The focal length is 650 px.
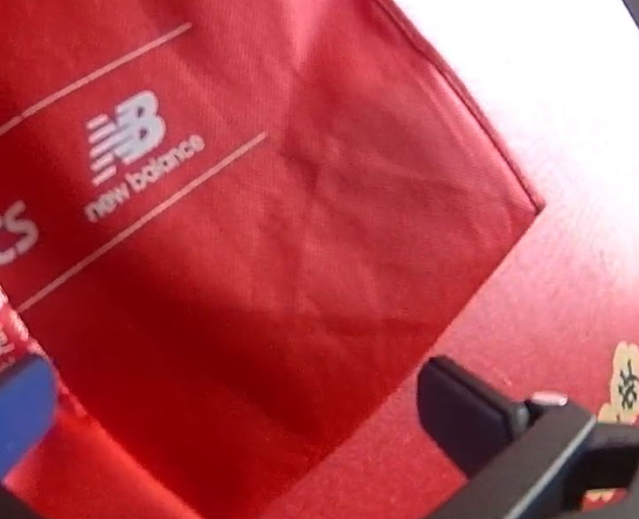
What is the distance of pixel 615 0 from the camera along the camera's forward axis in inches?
20.62

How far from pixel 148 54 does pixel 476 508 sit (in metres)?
0.15

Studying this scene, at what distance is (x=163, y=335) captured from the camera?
167 millimetres

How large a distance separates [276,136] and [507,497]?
0.482ft

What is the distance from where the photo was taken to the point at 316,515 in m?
0.19

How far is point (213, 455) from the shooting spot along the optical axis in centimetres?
17.0

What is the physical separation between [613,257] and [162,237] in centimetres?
30.4

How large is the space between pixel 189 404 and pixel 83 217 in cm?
5.7

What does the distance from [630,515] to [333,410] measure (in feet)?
0.43

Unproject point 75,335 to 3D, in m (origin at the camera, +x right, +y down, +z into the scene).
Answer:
(-0.061, 0.020, 0.155)

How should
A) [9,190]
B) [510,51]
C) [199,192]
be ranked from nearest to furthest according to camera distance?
1. [9,190]
2. [199,192]
3. [510,51]

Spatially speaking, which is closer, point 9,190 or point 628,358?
point 9,190

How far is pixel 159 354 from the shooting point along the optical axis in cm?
16.6

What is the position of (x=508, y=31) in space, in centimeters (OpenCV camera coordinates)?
(11.4, -13.0, 35.4)

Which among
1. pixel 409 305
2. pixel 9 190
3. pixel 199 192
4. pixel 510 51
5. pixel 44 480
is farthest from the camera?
pixel 510 51

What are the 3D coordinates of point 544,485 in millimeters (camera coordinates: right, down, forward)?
(28, 28, 74)

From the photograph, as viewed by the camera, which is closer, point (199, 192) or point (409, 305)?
point (199, 192)

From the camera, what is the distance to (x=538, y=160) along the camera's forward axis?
13.22 inches

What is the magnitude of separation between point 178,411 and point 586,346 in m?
0.24

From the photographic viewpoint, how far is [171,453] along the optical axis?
164 millimetres

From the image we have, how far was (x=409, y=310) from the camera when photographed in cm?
21.2

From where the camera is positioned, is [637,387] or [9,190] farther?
[637,387]

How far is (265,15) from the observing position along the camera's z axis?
20.2 centimetres
